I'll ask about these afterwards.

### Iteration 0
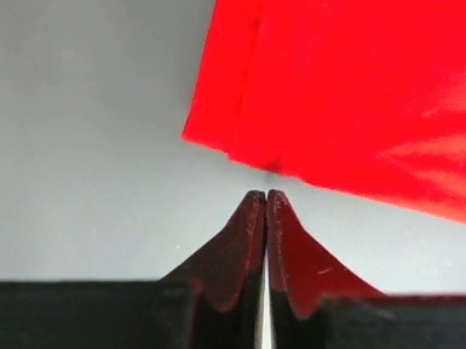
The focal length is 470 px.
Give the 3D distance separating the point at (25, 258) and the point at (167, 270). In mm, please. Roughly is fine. 57
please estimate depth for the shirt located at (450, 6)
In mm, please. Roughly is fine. 116
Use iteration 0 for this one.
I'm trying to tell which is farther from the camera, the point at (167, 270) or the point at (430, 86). point at (167, 270)

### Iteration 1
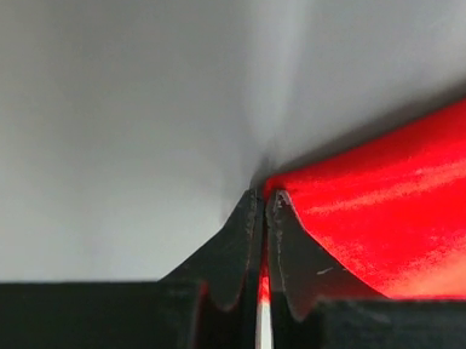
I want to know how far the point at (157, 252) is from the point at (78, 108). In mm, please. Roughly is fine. 65
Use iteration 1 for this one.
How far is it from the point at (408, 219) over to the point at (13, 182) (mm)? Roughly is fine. 127
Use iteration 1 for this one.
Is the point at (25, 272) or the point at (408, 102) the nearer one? point at (408, 102)

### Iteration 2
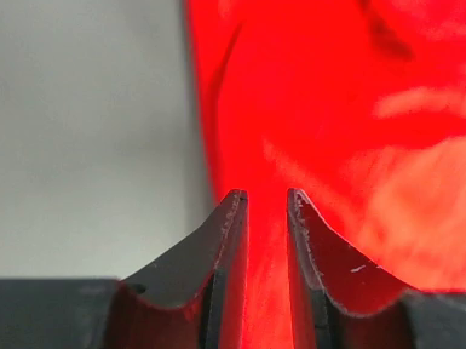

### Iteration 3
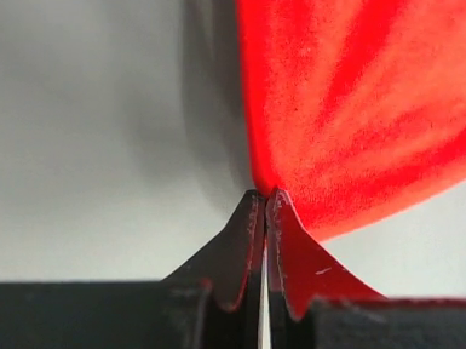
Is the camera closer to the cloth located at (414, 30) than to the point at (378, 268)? Yes
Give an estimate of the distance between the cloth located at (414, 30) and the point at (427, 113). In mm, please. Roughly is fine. 38
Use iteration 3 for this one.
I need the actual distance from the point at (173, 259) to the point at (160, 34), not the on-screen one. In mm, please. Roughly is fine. 87
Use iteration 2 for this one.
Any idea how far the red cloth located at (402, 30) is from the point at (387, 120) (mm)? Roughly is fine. 35
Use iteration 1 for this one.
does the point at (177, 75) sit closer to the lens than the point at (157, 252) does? Yes
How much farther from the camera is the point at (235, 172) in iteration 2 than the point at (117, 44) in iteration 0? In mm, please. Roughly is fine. 40
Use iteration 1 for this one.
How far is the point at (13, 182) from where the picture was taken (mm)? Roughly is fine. 159
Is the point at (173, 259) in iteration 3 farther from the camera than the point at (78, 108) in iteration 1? Yes
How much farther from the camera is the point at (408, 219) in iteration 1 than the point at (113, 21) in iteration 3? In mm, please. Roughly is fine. 21
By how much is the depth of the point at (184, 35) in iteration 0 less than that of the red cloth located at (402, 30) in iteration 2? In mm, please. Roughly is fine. 43
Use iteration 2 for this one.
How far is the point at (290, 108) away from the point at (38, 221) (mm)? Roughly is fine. 94
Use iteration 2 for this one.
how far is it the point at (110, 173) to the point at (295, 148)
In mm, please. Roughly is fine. 66
